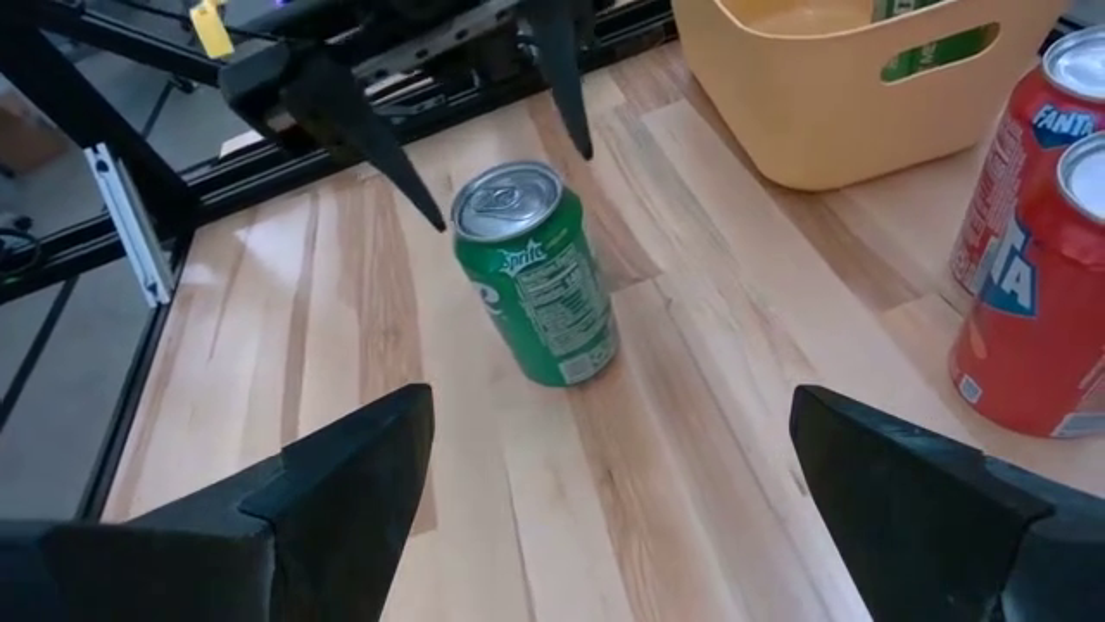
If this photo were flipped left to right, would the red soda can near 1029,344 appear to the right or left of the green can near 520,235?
left
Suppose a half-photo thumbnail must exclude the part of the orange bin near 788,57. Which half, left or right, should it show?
left
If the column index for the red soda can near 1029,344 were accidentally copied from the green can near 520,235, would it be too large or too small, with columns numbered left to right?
too small
